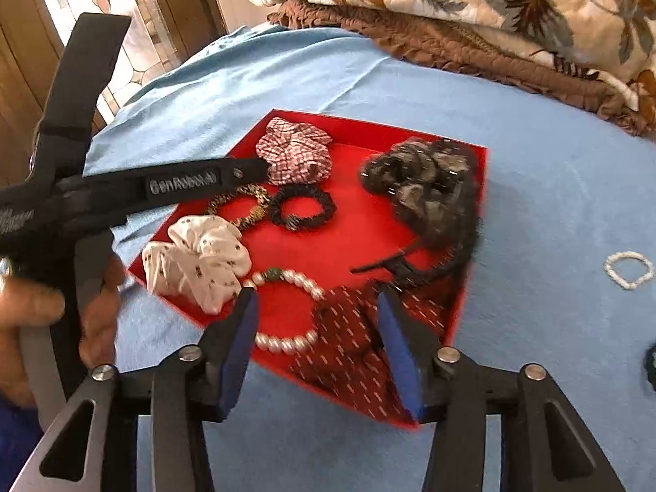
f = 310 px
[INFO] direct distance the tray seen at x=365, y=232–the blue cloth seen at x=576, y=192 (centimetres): 23.3
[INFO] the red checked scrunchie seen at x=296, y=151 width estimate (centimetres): 7.0
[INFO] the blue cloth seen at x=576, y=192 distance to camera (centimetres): 23.0
